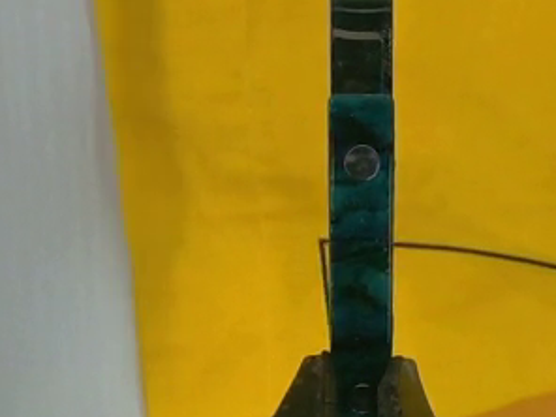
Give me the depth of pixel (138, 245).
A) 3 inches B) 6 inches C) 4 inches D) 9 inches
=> D) 9 inches
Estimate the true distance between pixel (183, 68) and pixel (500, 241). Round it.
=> 5 inches.
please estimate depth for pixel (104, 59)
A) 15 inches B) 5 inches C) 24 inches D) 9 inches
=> D) 9 inches
